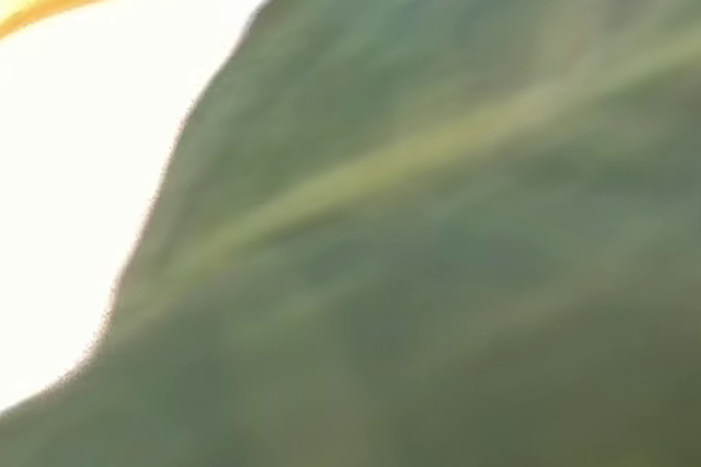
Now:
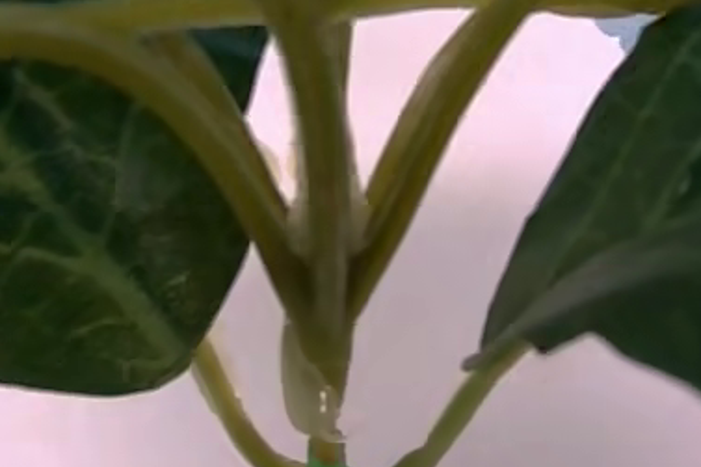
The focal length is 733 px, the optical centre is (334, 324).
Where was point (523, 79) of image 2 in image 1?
out of view
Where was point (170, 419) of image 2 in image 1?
out of view
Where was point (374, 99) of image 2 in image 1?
out of view
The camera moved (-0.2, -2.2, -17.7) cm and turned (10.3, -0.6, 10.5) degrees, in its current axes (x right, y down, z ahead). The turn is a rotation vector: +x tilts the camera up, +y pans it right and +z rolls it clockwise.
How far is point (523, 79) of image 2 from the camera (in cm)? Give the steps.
In image 1: out of view, so can't triangulate
Depth by eye ≈ 27.0 cm
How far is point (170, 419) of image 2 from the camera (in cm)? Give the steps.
In image 1: out of view, so can't triangulate
Depth by eye ≈ 26.6 cm
